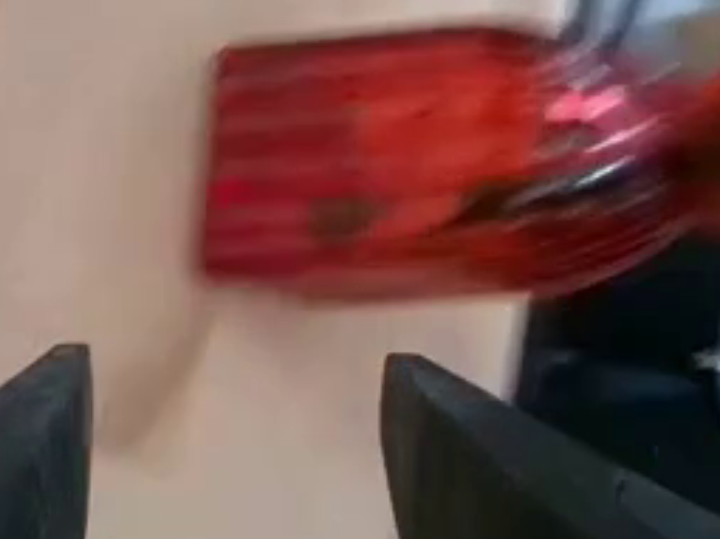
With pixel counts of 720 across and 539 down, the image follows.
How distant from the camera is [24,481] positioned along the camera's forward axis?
2.75 inches

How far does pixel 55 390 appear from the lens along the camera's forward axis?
0.087m

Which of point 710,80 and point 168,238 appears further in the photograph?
point 168,238

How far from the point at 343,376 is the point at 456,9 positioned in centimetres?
12.0

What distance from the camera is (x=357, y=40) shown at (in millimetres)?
183

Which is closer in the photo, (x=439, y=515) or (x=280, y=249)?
(x=439, y=515)

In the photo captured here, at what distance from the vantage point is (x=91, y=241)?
166mm

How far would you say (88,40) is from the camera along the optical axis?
165mm

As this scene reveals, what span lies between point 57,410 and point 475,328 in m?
0.215

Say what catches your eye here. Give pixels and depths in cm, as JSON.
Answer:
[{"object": "red ribbed vase", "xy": [416, 162], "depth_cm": 17.2}]

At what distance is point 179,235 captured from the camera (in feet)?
0.605

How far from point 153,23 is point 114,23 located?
1.1 centimetres

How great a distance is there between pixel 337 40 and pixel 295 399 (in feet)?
0.272

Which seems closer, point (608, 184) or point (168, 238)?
point (608, 184)

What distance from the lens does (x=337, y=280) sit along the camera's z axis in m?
0.181

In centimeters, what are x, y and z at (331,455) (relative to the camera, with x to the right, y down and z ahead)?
(-0.8, 4.5, 22.8)

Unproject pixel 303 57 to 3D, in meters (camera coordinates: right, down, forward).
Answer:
(-0.012, -0.043, 0.186)

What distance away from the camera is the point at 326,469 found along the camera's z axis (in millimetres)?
225
